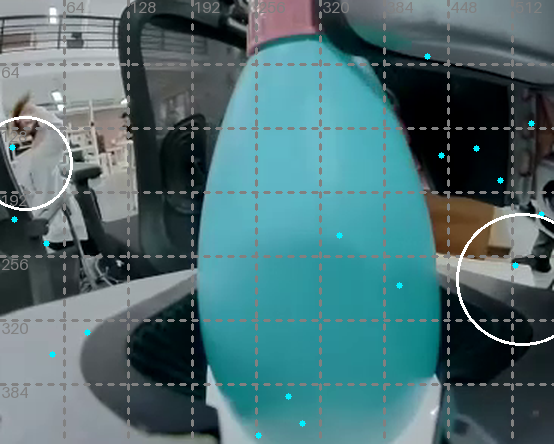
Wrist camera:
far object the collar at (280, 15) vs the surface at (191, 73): surface at (191, 73)
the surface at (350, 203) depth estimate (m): 0.063
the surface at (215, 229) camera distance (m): 0.080
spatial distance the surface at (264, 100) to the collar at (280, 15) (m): 0.035
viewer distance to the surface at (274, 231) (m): 0.068
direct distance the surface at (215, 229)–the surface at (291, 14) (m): 0.082
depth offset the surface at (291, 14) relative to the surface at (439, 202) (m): -0.824
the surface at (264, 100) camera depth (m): 0.069
